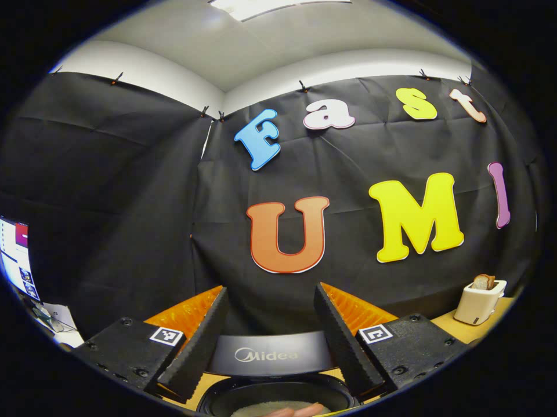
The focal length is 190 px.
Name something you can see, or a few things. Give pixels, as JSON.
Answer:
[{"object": "monitor", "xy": [15, 257]}, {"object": "toaster", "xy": [478, 291]}, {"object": "pot", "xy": [275, 402]}]

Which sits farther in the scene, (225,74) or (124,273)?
(225,74)

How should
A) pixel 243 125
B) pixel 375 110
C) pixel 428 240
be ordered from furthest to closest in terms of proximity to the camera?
pixel 243 125 → pixel 375 110 → pixel 428 240

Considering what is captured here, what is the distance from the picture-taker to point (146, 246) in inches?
22.16

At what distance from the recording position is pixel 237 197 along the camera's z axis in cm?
72.4

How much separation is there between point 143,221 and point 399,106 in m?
1.159

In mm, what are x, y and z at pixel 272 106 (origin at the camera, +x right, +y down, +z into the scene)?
(-25, -595, 806)

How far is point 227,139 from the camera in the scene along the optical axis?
0.871 m

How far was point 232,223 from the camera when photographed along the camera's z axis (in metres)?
0.679

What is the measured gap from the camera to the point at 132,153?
0.564 m

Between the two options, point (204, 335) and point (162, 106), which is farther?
point (162, 106)

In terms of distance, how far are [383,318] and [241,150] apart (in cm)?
86.4

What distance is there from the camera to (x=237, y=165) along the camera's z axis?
789 mm

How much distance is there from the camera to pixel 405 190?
479 millimetres

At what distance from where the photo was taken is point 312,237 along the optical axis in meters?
0.575

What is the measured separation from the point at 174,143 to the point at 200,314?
912mm

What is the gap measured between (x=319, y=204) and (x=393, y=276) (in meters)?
0.362

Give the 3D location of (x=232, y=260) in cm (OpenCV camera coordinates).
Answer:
(-16.4, 21.1, 61.7)
